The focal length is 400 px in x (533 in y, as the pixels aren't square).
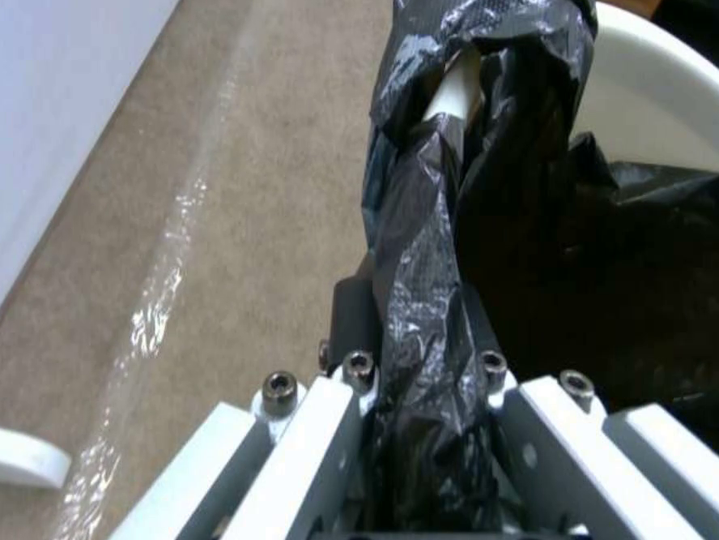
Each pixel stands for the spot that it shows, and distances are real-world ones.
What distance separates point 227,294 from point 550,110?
1.767 feet

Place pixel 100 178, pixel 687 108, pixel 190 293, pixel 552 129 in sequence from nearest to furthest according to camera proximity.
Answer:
pixel 552 129, pixel 687 108, pixel 190 293, pixel 100 178

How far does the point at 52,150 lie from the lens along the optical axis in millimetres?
535

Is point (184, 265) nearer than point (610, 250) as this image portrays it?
No

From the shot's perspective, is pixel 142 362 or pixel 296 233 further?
pixel 296 233

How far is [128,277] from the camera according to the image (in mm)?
570

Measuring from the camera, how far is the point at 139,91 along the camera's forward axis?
755 millimetres

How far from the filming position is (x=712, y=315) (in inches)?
6.61

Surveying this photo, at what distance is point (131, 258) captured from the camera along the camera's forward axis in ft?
1.919

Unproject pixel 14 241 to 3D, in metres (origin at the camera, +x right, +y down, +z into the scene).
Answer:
(-0.427, -0.027, 0.489)

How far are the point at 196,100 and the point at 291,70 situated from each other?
22.0 cm

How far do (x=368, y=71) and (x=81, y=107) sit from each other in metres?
0.598

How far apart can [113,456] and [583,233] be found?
509mm

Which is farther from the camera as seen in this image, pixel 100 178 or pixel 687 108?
pixel 100 178

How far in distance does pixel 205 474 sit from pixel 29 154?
590 millimetres

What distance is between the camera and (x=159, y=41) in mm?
838

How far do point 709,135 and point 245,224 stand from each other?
60.2cm

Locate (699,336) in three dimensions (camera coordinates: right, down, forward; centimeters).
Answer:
(15.0, 2.2, 17.2)

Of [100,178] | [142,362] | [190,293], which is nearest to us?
[142,362]

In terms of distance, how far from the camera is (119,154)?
0.672 meters

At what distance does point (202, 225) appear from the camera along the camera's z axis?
25.26 inches

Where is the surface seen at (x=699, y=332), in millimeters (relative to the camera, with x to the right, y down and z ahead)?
(149, 21, 171)

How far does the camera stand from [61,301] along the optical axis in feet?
1.744
